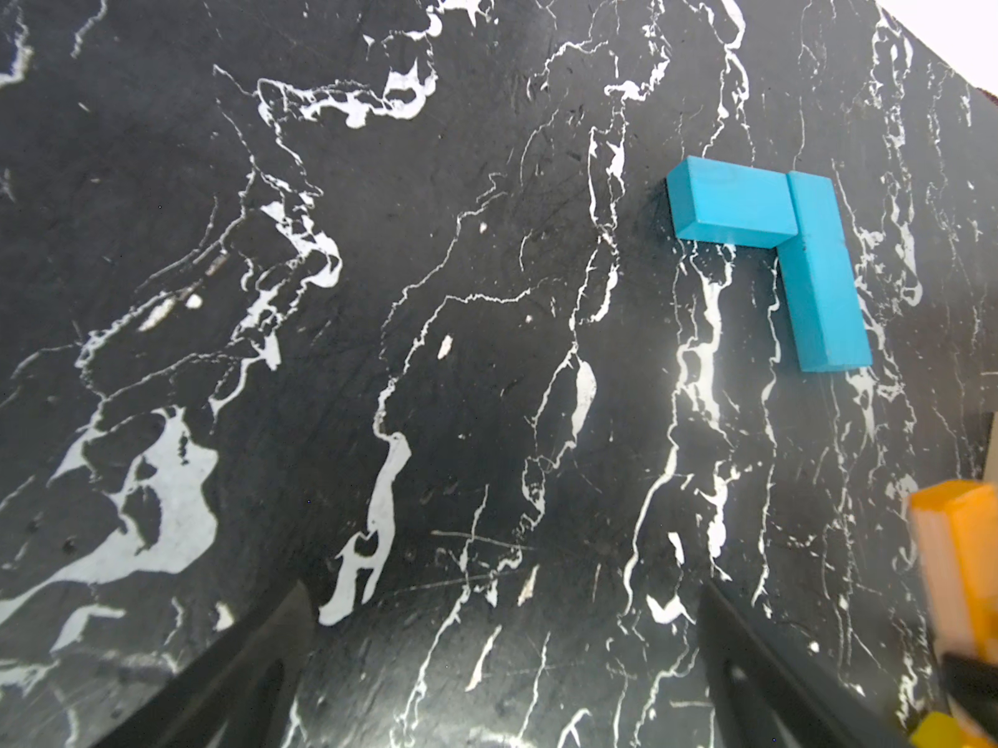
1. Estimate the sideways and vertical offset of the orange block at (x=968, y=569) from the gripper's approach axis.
To line the gripper up with the orange block at (x=968, y=569) in its own frame, it should move 15.6 cm to the right and 3.3 cm down.
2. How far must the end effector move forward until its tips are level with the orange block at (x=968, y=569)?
For the fingertips to be even with the orange block at (x=968, y=569), the arm must advance 3.4 cm.
